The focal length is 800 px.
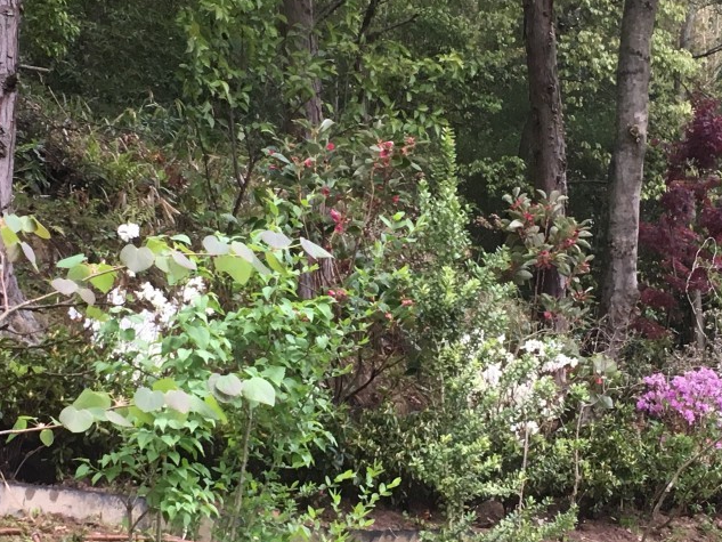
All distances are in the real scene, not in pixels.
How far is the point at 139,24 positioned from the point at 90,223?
17.9 ft

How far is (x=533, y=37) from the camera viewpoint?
20.4 feet

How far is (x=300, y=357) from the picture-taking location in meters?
2.06

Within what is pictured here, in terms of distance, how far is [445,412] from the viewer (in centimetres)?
299

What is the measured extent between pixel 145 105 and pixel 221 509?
20.8ft

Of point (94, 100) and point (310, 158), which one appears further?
point (94, 100)

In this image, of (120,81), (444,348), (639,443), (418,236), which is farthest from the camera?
(120,81)

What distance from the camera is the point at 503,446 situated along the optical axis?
12.2ft

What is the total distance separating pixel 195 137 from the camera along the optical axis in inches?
220

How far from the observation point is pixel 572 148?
41.9 feet

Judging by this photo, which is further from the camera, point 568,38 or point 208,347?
point 568,38

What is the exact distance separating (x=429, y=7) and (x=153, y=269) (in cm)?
838

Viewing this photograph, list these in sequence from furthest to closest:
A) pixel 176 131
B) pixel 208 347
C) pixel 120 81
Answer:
1. pixel 120 81
2. pixel 176 131
3. pixel 208 347

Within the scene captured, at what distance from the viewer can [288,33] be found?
5064 millimetres

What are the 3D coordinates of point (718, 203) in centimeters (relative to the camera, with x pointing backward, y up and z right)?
(-1224, 105, 556)

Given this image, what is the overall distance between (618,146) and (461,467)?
463 cm

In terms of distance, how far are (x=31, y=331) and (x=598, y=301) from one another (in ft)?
14.3

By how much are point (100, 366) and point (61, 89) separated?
27.8 ft

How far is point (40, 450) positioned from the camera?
3.37 metres

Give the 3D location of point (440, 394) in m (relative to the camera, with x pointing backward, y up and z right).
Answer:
(-3.25, -0.50, 0.33)

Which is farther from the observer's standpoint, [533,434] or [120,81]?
[120,81]

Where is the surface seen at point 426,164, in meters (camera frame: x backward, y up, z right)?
(-4.68, 0.63, 0.38)

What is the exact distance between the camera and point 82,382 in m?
3.28
